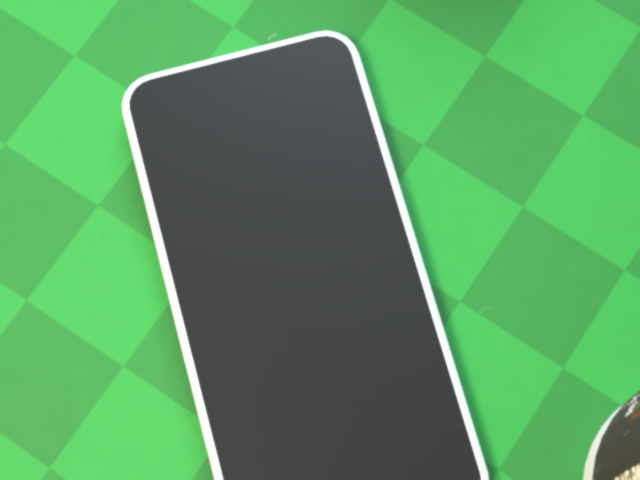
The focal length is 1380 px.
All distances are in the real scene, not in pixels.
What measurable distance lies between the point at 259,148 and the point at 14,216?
7.5 centimetres

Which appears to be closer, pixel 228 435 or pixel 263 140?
pixel 228 435

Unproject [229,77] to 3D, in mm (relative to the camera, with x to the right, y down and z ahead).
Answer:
(-27, -48, 411)

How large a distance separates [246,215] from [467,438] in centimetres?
8.9

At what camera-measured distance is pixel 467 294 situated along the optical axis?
40.0cm

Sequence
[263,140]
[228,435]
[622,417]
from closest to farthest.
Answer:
[622,417] → [228,435] → [263,140]

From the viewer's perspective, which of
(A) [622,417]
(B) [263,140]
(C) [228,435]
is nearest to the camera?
(A) [622,417]

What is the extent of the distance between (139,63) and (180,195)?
0.158 ft

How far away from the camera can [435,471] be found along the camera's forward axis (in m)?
0.377

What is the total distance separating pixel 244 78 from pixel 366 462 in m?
0.119

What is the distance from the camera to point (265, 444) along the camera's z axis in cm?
37.9

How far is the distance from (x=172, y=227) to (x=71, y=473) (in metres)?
0.075

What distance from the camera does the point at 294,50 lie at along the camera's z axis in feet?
1.356

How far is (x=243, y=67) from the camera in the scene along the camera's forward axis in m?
0.412

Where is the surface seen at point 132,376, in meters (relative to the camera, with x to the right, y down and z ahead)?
(-0.053, 0.039, 0.394)

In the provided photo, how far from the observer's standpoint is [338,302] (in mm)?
391

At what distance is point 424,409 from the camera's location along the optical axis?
0.382 metres

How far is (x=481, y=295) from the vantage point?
1.312 ft

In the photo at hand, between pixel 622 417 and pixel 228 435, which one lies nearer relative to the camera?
pixel 622 417

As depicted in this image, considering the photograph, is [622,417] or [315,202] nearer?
[622,417]

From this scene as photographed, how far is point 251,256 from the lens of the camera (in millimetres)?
395

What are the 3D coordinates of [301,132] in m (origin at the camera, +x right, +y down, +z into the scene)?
(-0.005, -0.032, 0.406)

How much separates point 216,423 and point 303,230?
0.060 m
